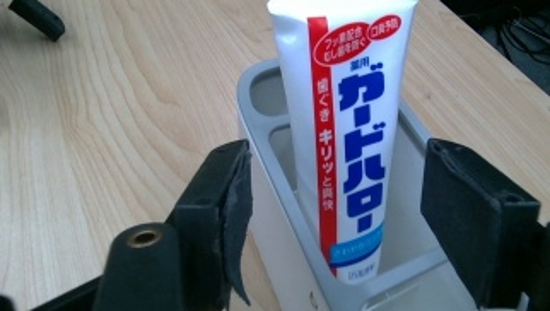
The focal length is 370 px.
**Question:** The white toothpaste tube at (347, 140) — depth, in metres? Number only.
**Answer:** 0.133

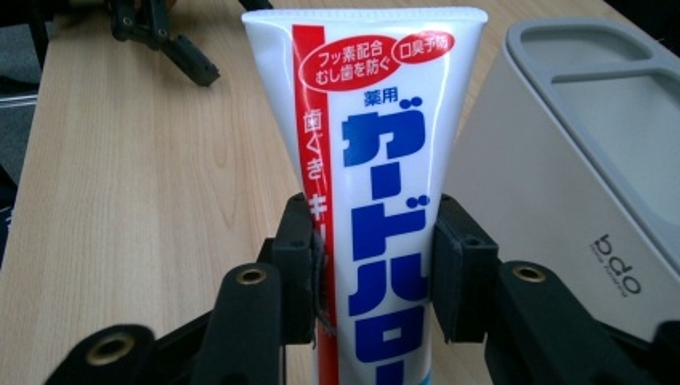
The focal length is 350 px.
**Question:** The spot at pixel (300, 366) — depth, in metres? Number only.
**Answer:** 0.179

